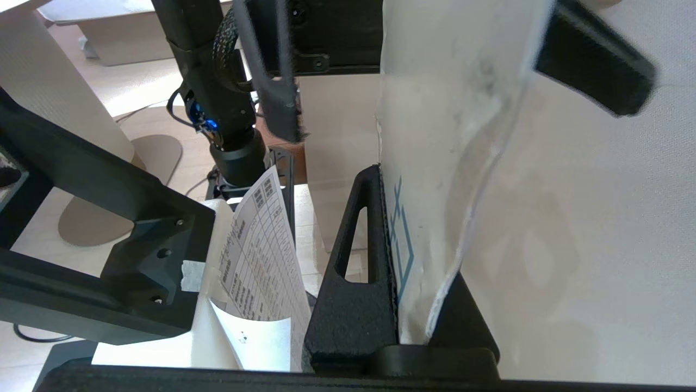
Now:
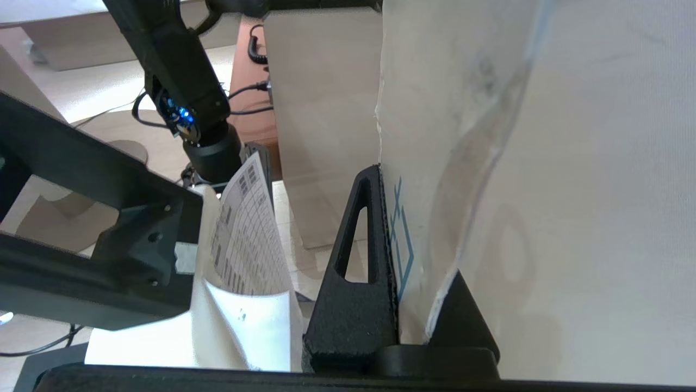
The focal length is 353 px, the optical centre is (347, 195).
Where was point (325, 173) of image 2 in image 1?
[349, 180]
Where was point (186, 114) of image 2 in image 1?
[211, 120]
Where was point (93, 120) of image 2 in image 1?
[135, 114]
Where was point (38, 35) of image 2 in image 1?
[92, 33]
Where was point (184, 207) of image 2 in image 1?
[195, 223]
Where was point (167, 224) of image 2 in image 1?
[177, 240]
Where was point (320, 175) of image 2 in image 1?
[344, 180]
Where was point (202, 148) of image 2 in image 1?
[226, 153]
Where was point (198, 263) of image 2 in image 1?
[204, 281]
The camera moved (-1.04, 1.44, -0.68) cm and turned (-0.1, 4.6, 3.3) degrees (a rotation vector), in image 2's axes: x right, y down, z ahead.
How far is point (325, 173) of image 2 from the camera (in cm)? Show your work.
Match in image 1: (349, 180)
Lens distortion: small
Without the rotation = (349, 180) rotated by (0.1, -4.6, -3.3) degrees = (320, 180)
Shift in y = 180 - 173 = 7 px, too small to triangulate
Estimated depth ~ 76.3 cm
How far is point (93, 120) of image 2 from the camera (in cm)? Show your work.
Match in image 1: (135, 114)
Lens distortion: small
Without the rotation = (135, 114) rotated by (0.1, -4.6, -3.3) degrees = (90, 123)
Shift in x = 90 - 93 = -3 px, too small to triangulate
Estimated depth ~ 149.7 cm
